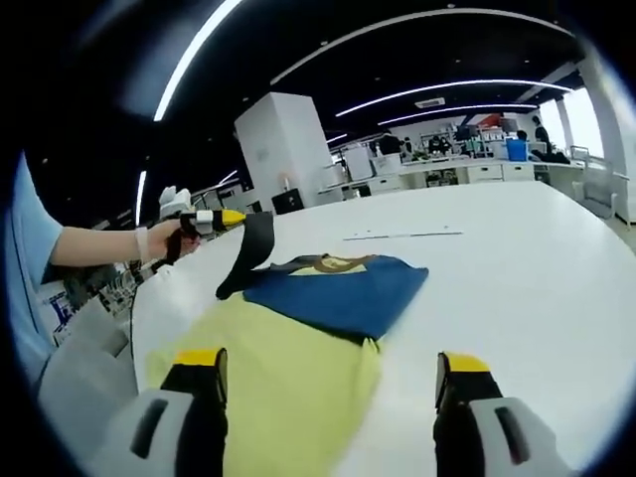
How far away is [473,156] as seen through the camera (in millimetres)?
3907

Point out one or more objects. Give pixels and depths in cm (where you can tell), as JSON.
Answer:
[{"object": "table", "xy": [518, 257]}, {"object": "shirt", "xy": [318, 329], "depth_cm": 24.5}, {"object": "dark sleeve", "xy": [248, 253], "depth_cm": 39.1}]

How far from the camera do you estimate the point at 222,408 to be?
2.58 inches

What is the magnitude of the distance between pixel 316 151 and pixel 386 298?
3193 millimetres

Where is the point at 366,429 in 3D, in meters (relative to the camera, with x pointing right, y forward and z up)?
(0.028, 0.115, -0.131)

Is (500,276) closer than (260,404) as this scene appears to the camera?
No

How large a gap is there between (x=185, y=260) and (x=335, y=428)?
1.394 meters

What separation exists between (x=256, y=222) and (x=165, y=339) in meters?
0.317

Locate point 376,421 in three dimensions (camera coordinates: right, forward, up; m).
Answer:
(0.036, 0.120, -0.127)

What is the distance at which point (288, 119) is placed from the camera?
8.307ft

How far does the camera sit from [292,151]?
2.617 meters

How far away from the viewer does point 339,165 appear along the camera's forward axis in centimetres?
256.2

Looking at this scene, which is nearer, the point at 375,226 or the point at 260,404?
the point at 260,404

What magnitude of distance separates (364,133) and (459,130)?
2813mm

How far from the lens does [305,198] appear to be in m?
2.806

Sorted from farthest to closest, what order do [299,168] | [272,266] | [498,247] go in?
1. [299,168]
2. [272,266]
3. [498,247]

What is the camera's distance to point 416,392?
0.434 ft

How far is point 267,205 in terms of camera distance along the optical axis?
3191mm
